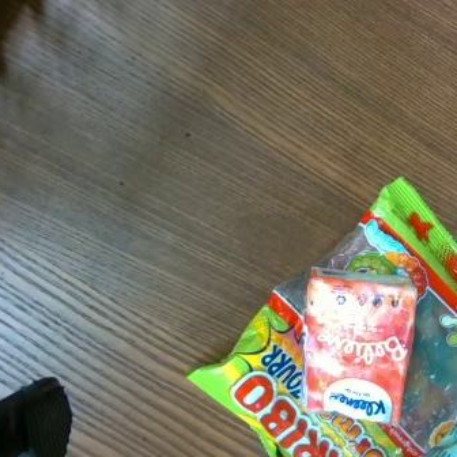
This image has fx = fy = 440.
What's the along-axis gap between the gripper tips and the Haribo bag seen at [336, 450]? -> 102 millimeters forward.
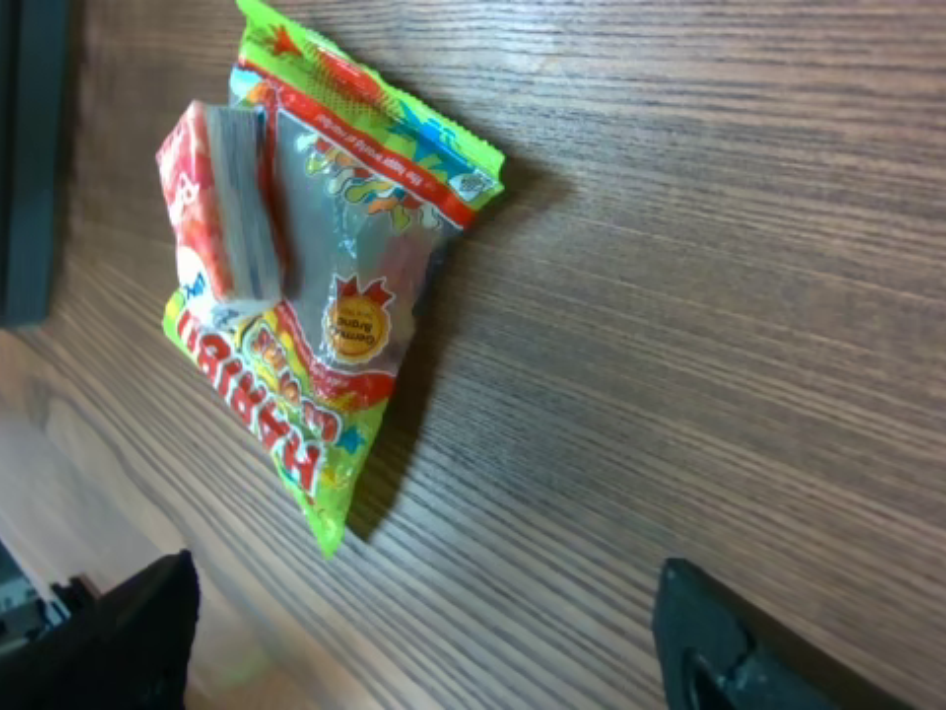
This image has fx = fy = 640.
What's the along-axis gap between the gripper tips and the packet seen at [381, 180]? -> 133 millimeters forward.
